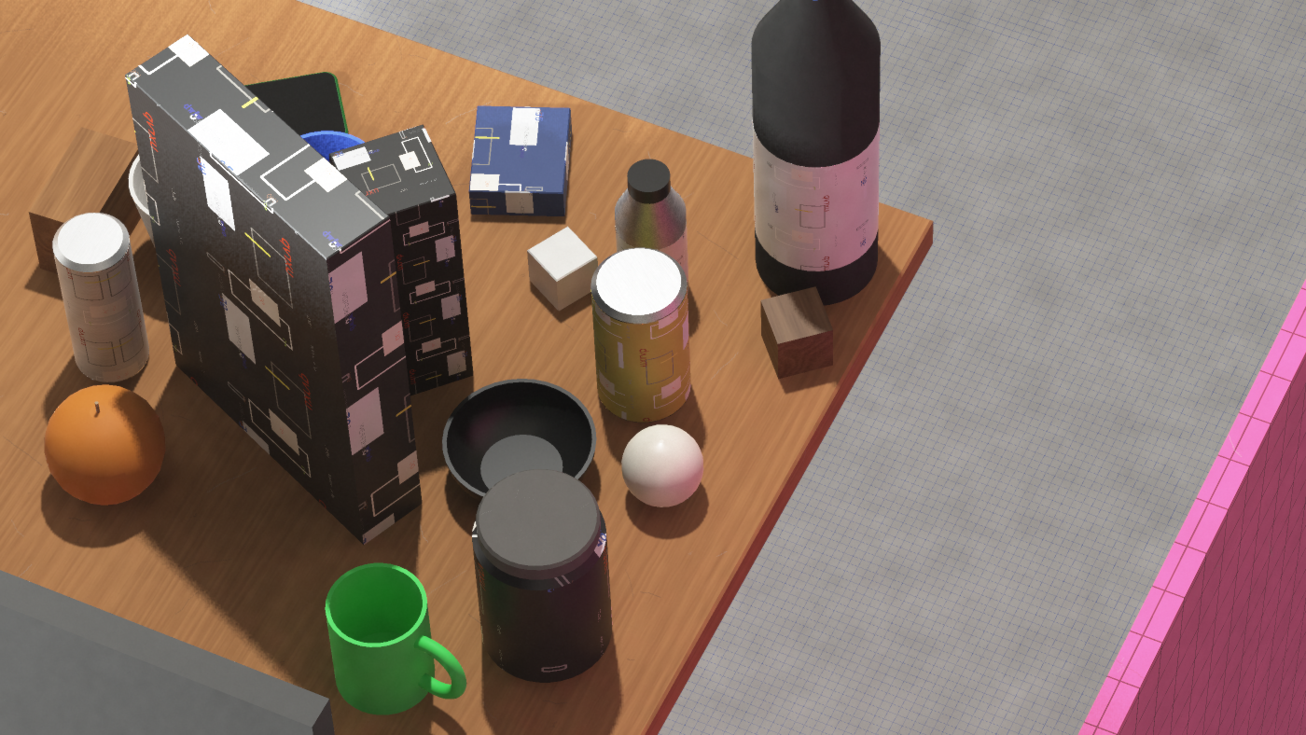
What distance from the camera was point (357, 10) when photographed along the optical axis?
15.953ft

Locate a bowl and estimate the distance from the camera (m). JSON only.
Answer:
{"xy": [517, 434], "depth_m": 3.429}

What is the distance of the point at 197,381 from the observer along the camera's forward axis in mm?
3463

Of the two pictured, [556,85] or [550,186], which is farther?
[556,85]

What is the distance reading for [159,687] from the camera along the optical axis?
2662mm

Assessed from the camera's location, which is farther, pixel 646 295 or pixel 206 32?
pixel 206 32

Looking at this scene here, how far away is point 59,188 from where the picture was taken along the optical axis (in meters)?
3.497

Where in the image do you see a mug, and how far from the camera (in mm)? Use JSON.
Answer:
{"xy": [385, 641], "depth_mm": 3327}

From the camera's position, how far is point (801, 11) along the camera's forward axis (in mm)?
3289

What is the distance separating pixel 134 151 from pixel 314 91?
16.7cm

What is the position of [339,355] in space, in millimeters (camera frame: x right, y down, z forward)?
(-205, -8, 3209)

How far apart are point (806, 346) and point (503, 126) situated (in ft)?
0.985

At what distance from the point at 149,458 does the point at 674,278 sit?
381 millimetres

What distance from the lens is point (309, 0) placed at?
15.986 ft

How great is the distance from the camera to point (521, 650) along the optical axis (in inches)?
128.91

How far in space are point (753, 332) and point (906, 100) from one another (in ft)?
4.336

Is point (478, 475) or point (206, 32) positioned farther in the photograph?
point (206, 32)

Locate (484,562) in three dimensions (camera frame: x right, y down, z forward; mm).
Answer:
(-111, 128, 3226)

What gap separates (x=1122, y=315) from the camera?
181.27 inches
